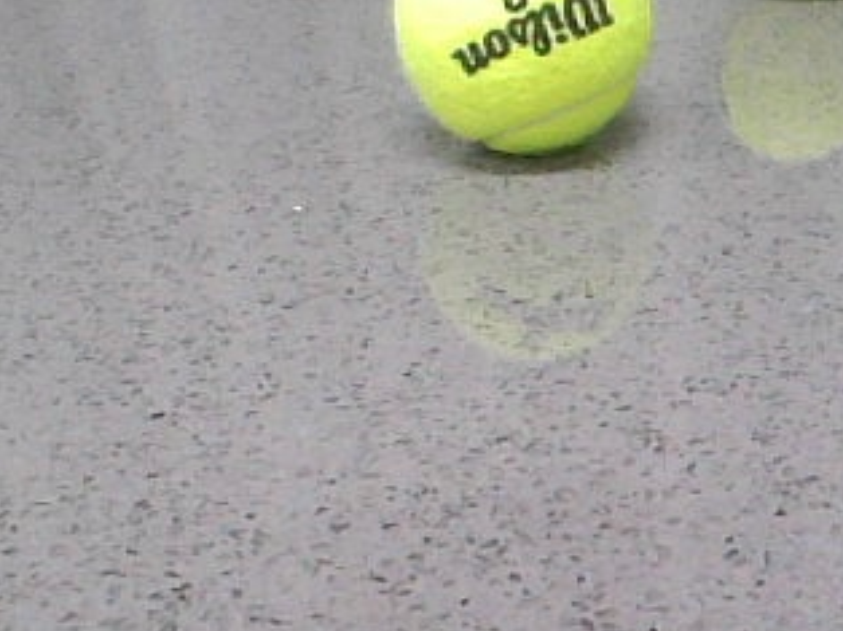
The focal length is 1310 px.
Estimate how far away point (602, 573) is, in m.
0.213
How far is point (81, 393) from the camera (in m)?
0.267
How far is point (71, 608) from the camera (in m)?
0.211
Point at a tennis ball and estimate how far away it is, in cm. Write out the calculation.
Position in the image: (524, 4)
Edge pixels: (395, 16), (651, 16)
Apparent size = 651 - 395 = 256 px
Actual size ≈ 6.6 cm
Distance from the camera = focal length × actual size / apparent size = 1310 × 6.6 / 256 = 33.8 cm
